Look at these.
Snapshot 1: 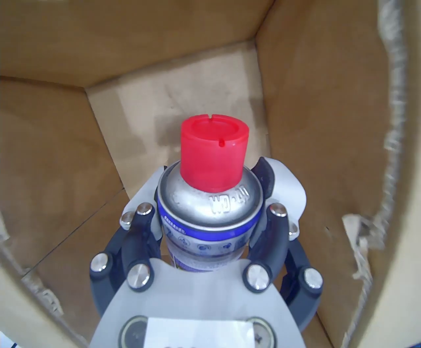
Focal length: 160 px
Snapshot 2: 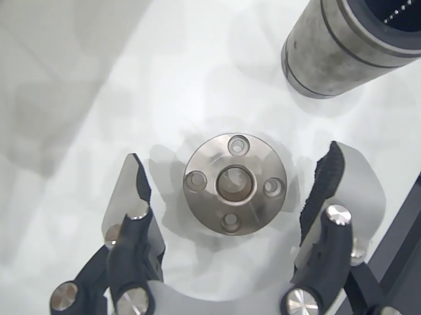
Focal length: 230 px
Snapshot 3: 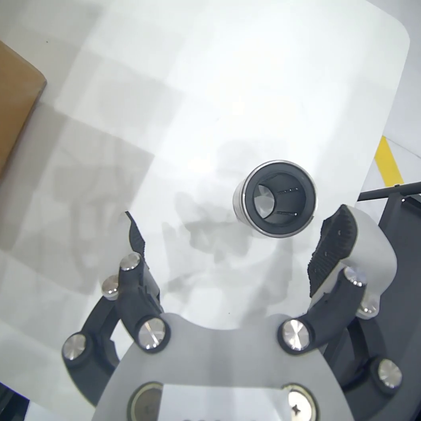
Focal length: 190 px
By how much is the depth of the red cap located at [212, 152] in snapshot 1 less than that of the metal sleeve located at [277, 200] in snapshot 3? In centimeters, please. 11.6 centimetres
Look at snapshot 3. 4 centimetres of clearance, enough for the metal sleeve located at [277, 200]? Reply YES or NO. NO
